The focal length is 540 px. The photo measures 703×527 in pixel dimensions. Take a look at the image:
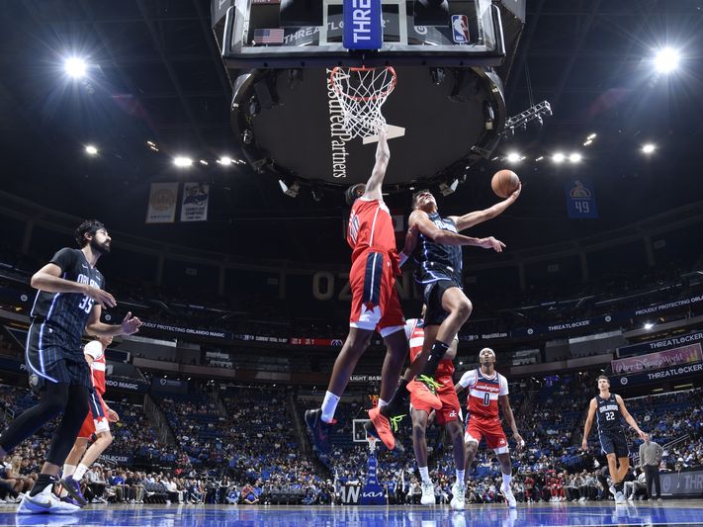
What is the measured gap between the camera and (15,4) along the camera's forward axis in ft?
52.4

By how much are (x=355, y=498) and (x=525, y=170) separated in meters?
15.1

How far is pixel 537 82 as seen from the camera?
1898cm

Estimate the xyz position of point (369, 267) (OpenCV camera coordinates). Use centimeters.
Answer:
(14, 3, 421)

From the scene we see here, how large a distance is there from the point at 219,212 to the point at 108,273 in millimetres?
10631

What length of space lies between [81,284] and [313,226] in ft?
89.0

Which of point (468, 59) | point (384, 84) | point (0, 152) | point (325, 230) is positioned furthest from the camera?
point (325, 230)

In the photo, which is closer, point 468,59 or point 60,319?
point 60,319

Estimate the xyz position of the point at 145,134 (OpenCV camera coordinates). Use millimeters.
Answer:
(-8246, -5160, 21870)

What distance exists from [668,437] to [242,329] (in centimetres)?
2454

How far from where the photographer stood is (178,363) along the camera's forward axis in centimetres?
3302

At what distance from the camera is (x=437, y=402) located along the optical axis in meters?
6.90

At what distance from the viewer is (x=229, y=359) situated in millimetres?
36812

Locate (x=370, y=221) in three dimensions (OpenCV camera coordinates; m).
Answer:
(0.16, -0.35, 4.49)

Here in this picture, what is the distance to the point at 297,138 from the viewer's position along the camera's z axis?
12825mm

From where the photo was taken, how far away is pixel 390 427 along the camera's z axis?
4618mm

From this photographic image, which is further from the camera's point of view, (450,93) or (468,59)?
(450,93)

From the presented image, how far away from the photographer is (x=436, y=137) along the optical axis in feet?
42.2

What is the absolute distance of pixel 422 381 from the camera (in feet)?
22.4

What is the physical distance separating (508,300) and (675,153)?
15.0 m

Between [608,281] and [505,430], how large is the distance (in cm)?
1201

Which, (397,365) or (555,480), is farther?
(555,480)

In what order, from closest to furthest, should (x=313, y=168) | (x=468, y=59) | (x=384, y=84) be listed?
1. (x=468, y=59)
2. (x=384, y=84)
3. (x=313, y=168)
